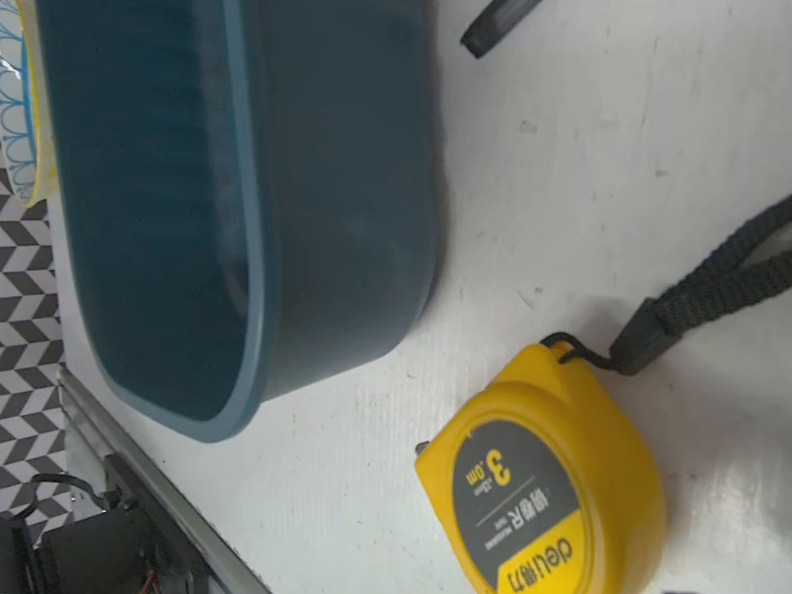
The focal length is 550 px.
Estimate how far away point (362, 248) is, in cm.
13.2
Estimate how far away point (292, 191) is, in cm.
11.5
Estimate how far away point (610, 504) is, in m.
0.107
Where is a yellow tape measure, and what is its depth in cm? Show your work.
Location: (537, 472)
Edges: (460, 562), (636, 433)
Size in the image = sqrt((636 - 460)**2 + (562 - 433)**2) = 218 px
Real size ~ 5.0 cm
Distance from the camera = focal length * real size / size in the image = 550 * 5.0 / 218 = 12.6 cm
